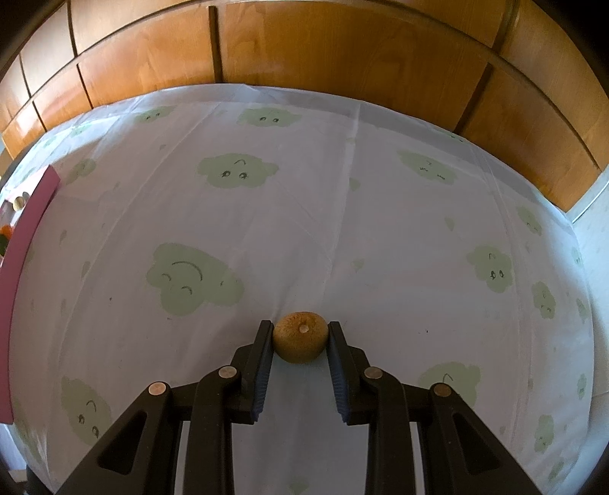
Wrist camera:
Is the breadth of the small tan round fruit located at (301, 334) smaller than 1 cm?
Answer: no
